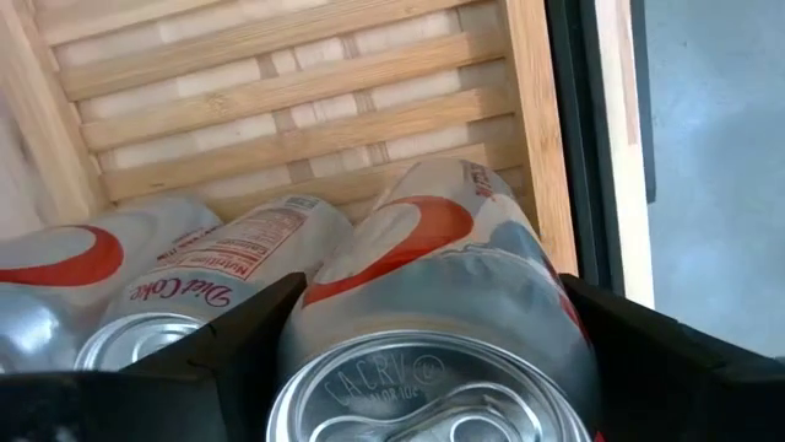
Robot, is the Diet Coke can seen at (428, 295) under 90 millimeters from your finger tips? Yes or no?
yes

